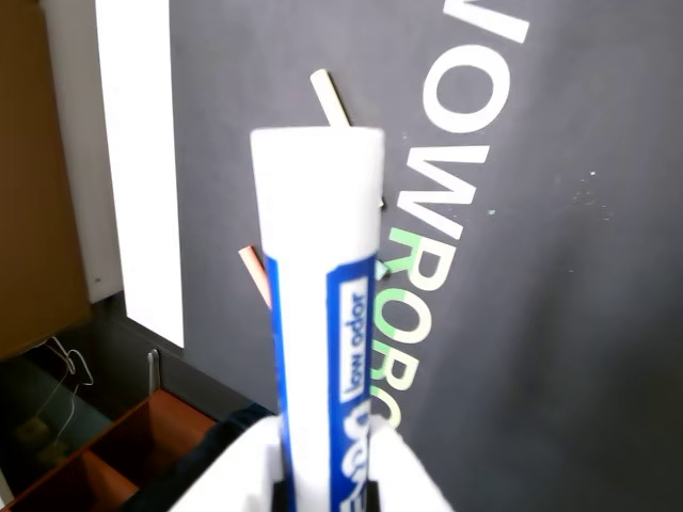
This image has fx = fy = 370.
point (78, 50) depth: 31.0 cm.
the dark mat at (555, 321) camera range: 19.6 cm.
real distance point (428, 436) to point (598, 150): 20.6 cm.
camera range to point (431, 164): 19.8 cm.
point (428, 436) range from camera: 26.3 cm.
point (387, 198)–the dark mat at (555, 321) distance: 11.1 cm.
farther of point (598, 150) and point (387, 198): Point (387, 198).
